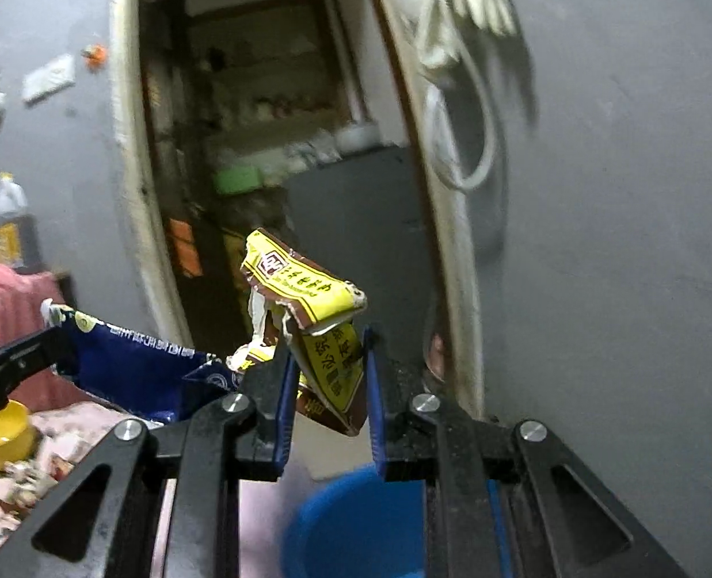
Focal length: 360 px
In this picture, how far from the camera is the spot at pixel x=316, y=150? (in feet) -> 6.6 feet
Order the spot at pixel x=420, y=335 and the spot at pixel x=236, y=225 by distance to the camera: which is closest? -> The spot at pixel x=420, y=335
Guess how far the spot at pixel x=448, y=140 is from the lens. (in feet) -> 2.5 feet
